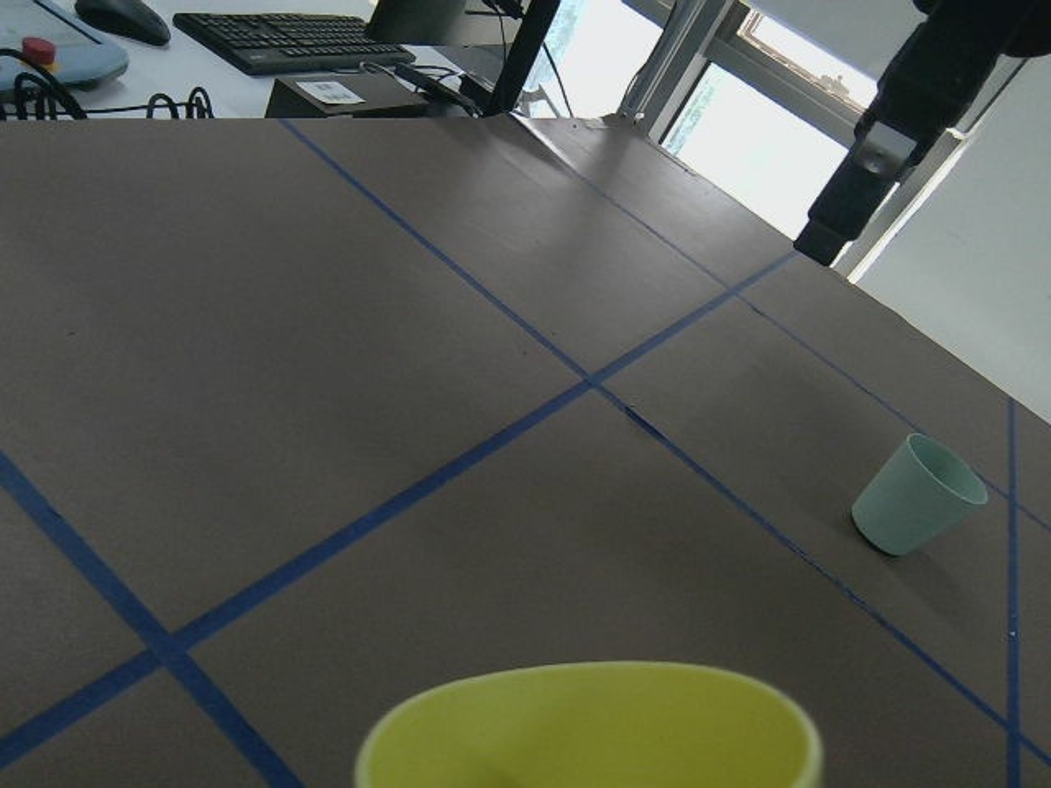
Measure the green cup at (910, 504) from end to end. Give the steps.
Physical size ≈ 10.3 cm
Edge pixels: (872, 543), (958, 457)
Size in pixels = √((958 − 872)² + (543 − 457)²) = 122 px
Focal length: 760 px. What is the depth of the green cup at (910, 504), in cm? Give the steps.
Distance = focal length × physical size / size in pixels = 760 × 10.3 / 122 = 64.2 cm
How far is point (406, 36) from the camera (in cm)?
95.3
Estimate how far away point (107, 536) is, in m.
0.338
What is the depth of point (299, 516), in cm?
39.5
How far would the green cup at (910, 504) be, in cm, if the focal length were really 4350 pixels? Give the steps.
Distance = focal length × physical size / size in pixels = 4350 × 10.3 / 122 = 367.3 cm
